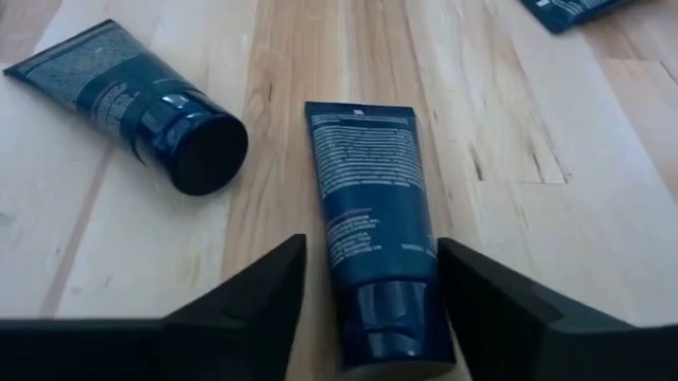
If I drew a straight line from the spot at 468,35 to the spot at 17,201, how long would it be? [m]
0.202 m.
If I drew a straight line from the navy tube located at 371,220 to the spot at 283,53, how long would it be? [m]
0.099 m.
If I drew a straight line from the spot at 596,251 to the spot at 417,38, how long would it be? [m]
0.122 m.
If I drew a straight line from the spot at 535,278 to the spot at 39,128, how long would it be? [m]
0.184 m.
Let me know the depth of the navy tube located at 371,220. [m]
0.097 m.
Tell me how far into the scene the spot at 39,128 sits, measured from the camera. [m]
0.125 m.
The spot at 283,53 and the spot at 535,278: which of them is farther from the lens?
The spot at 283,53.
